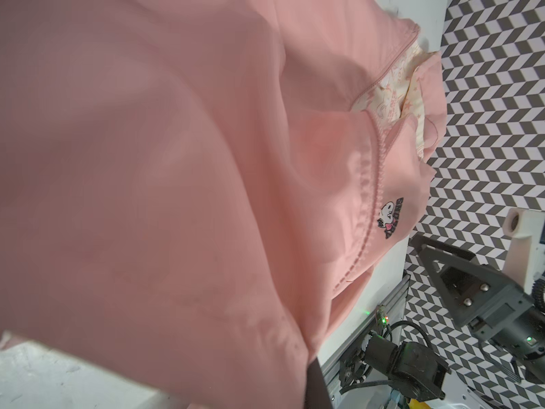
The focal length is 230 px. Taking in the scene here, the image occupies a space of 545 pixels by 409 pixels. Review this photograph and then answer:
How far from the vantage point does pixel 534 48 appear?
0.44m

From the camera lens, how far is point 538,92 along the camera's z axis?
1.450 ft

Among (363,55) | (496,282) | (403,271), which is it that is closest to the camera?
(496,282)

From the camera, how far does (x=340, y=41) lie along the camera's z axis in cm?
23.3

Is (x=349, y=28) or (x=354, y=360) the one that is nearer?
(x=349, y=28)

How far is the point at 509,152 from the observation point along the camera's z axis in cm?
47.9

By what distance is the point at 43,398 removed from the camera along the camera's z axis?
0.451 feet

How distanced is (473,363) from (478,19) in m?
0.84

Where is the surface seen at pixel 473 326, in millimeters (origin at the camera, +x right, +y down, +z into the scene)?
(217, 122, 219)

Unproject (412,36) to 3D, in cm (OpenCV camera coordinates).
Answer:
(18.0, -20.0, 29.4)

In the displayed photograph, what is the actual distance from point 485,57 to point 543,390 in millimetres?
770

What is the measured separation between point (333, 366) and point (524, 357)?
28.8 cm

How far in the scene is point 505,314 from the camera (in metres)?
0.20

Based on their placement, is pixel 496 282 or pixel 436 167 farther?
pixel 436 167

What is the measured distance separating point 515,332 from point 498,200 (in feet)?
1.36

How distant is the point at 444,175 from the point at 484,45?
0.895ft

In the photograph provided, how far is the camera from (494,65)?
1.609ft

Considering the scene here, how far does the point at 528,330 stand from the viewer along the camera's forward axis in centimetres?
21.2

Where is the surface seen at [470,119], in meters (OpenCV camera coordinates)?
(0.476, -0.193, 0.527)

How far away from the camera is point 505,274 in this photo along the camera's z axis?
0.23 metres

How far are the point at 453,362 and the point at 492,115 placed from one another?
0.68 m

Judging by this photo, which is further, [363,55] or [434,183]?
[434,183]

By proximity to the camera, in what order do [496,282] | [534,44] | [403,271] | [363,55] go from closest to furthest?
[496,282] < [363,55] < [534,44] < [403,271]
